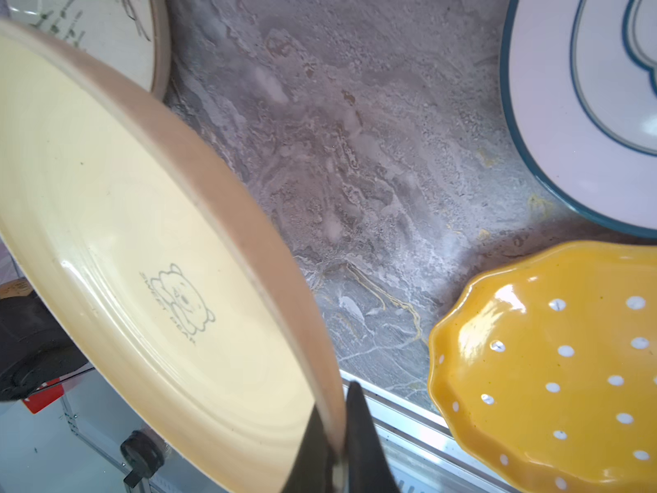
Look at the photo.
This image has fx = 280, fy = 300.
Query: Calculate the distance from point [422, 397] to point [181, 390]. I need it in centimetres.
Result: 19.7 cm.
Query: Relative to the camera, is point [167, 311] nearer than point [422, 397]? True or false?
Result: True.
Query: What's the distance from my viewpoint to point [181, 390] (centimetres)?
Result: 18.3 cm.
Query: Which sits in front relative to the camera, point [427, 86] or point [49, 28]?
Result: Point [427, 86].
Query: Range to point [70, 111] (centimetres)?
Result: 9.6 cm.
Query: How far off is point [565, 434] from whoever took this picture (centimetres)?
Result: 20.1 cm.
